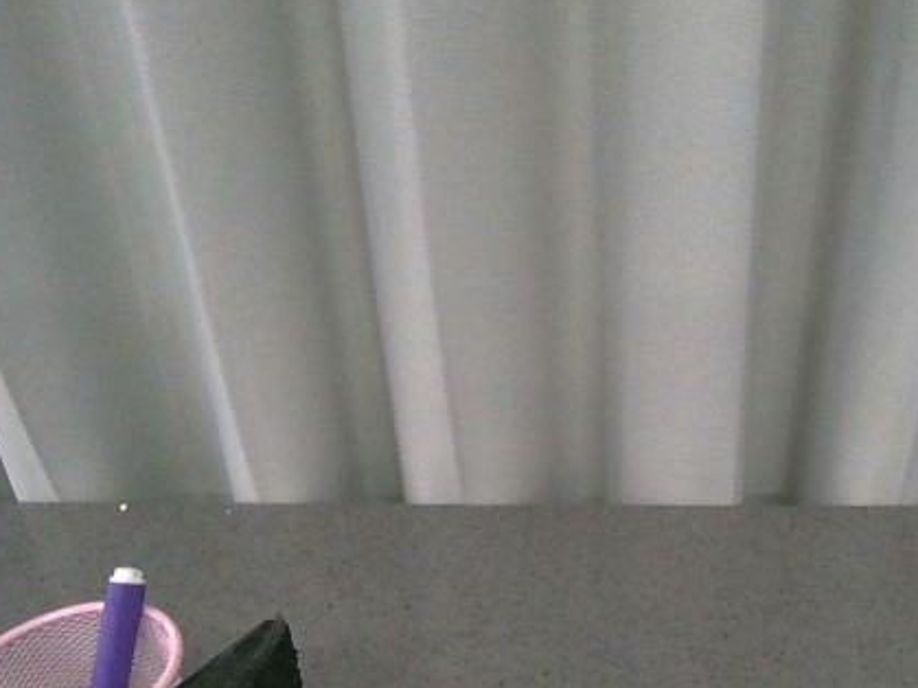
the purple pen at (123, 603) offset from fingertips along pointing direction: 20.8 centimetres
